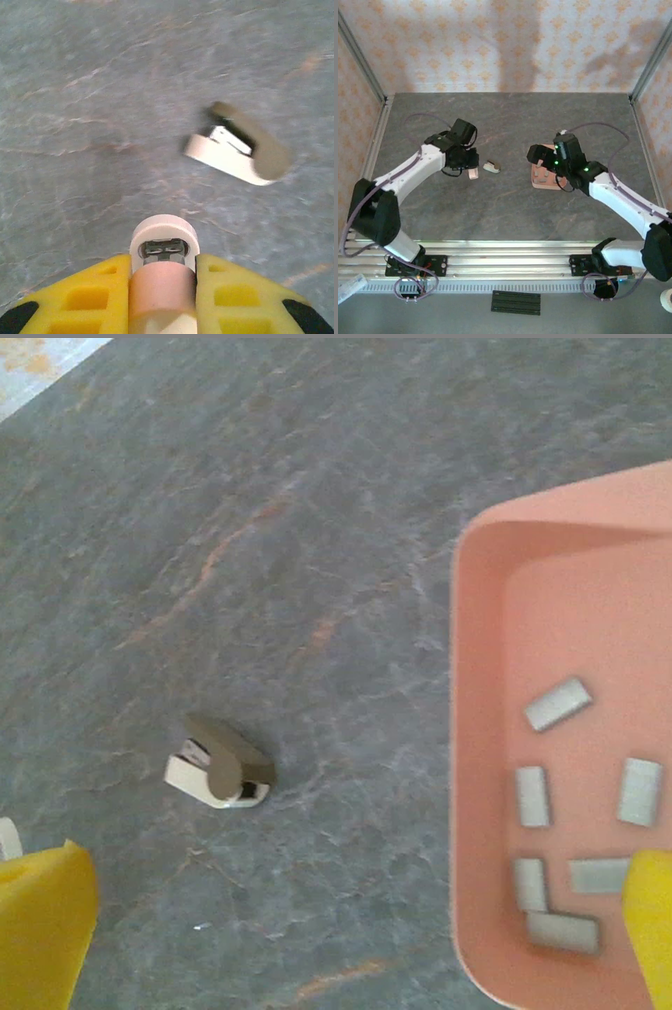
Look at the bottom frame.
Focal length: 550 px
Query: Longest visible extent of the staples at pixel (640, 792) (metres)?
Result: About 0.024 metres.
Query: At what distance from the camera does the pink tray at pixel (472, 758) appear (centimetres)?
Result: Around 21.2 centimetres.
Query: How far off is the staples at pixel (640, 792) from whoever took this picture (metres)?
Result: Around 0.202 metres.
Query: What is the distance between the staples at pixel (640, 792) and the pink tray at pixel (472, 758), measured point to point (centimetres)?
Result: They're about 6.2 centimetres apart.
